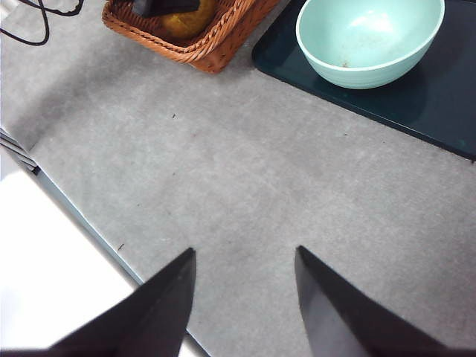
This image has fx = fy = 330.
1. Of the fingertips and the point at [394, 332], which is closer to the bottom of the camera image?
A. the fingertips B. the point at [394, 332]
B
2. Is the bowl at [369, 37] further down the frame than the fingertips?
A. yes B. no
B
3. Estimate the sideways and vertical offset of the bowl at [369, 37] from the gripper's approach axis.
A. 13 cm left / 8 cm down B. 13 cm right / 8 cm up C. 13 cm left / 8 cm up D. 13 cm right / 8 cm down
B
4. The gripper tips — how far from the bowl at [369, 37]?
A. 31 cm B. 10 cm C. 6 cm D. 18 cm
A
